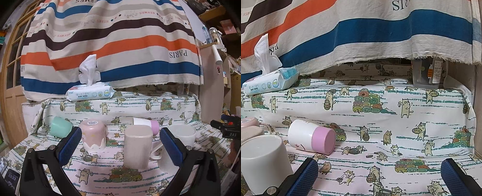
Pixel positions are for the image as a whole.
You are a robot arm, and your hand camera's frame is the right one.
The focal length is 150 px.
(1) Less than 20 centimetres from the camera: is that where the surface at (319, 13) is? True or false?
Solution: false
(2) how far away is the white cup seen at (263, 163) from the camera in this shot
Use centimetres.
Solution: 12.9
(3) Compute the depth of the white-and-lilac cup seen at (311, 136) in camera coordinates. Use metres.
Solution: 0.323
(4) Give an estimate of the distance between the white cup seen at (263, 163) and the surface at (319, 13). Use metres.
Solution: 0.428
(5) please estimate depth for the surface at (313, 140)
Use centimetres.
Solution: 32.0
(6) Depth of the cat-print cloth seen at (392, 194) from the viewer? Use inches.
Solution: 8.0
